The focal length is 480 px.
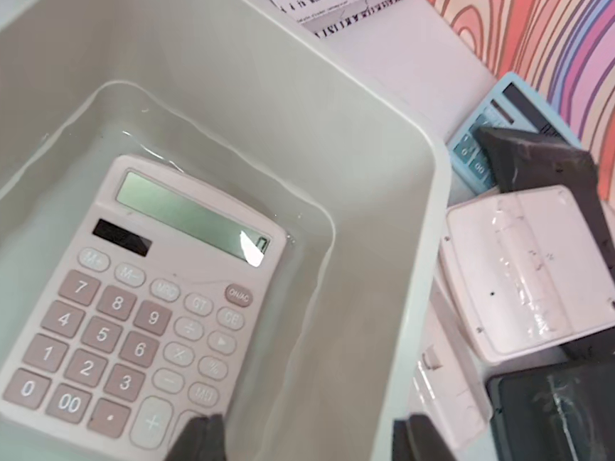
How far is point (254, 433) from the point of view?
306 millimetres

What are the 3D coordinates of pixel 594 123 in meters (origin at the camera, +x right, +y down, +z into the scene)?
(0.363, -0.127, 0.582)

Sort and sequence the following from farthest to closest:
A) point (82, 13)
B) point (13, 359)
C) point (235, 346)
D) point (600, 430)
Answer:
point (600, 430)
point (235, 346)
point (13, 359)
point (82, 13)

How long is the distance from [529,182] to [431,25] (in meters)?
0.229

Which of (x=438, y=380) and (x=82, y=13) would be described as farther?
(x=438, y=380)

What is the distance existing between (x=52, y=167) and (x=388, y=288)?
222 mm

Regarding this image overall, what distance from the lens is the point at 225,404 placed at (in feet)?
1.000

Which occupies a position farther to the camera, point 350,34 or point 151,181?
point 350,34

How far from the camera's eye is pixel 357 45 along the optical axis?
0.484 metres

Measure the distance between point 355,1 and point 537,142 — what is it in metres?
0.220

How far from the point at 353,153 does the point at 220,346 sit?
14.2 cm

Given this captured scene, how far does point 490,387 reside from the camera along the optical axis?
393 mm

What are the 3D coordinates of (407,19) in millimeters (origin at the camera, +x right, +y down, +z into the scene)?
(118, -234, 539)

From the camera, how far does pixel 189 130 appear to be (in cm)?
34.1

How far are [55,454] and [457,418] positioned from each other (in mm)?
254

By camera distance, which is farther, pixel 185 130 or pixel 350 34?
pixel 350 34

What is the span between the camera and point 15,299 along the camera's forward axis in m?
0.279

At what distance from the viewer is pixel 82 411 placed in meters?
0.273

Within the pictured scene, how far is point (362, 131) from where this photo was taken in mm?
287

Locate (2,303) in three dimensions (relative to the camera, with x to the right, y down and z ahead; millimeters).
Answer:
(-169, 36, 276)

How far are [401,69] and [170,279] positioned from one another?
331 mm

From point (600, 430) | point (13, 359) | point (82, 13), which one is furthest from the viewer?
point (600, 430)

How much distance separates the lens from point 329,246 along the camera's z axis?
358 millimetres
